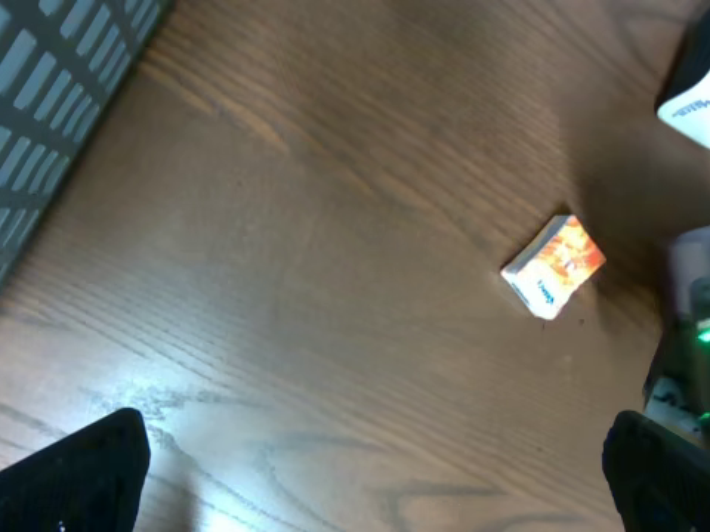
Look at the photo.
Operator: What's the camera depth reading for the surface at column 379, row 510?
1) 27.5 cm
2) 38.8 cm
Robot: 2)
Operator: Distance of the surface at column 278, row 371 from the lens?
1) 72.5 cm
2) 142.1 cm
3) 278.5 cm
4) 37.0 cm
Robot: 4)
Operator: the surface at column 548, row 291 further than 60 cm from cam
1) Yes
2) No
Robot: 2)
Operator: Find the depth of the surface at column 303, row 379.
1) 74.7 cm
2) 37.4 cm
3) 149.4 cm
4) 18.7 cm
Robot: 2)
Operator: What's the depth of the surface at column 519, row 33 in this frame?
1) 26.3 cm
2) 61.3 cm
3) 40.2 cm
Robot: 3)
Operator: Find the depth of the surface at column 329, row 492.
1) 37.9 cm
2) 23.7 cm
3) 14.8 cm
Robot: 1)
